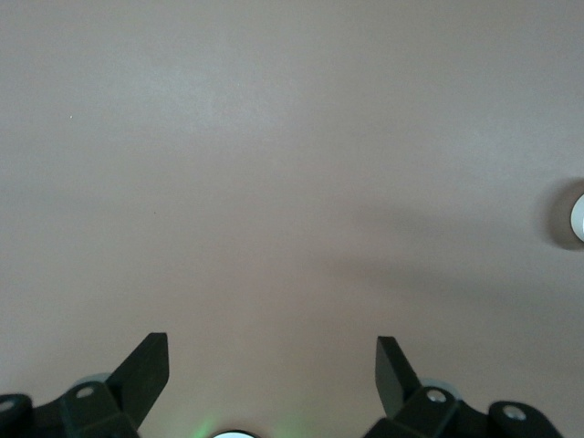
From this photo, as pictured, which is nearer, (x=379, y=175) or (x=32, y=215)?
(x=379, y=175)

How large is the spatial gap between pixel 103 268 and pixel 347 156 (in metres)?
0.474

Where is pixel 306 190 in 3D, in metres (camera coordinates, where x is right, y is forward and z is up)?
(0.019, 0.589, 0.054)

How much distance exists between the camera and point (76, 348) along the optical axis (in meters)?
0.667

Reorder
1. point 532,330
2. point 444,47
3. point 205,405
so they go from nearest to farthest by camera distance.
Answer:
point 444,47
point 532,330
point 205,405

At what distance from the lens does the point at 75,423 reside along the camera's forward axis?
0.094 metres

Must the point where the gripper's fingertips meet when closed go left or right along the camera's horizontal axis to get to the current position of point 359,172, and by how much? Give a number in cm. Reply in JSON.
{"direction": "right", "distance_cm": 11.7}

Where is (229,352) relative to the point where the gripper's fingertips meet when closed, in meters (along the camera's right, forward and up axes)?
(-0.111, 0.488, -0.178)

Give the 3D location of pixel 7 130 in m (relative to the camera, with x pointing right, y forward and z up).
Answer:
(-0.486, 0.594, 0.156)

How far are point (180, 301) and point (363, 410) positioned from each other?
1.303 feet

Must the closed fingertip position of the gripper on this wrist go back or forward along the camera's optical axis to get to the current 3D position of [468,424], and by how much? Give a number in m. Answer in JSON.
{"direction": "back", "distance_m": 0.064}

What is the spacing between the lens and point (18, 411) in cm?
9.7

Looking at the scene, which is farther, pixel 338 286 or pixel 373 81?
pixel 338 286

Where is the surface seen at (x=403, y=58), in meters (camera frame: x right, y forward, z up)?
(0.169, 0.544, 0.254)

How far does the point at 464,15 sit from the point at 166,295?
0.669 m

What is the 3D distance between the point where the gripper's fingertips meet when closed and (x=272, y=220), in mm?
444

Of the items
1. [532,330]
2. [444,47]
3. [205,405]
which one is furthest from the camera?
[205,405]

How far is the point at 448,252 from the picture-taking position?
1.961 feet

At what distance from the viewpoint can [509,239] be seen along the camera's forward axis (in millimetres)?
589

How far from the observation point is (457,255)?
0.598 metres

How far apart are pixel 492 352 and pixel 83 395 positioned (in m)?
0.688

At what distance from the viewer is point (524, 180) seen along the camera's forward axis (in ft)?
1.870

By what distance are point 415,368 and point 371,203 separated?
313 millimetres

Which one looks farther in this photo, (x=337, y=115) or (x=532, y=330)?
(x=532, y=330)

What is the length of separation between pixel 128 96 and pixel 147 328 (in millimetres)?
409

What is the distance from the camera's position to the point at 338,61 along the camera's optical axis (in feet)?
1.803

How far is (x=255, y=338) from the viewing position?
0.644 metres
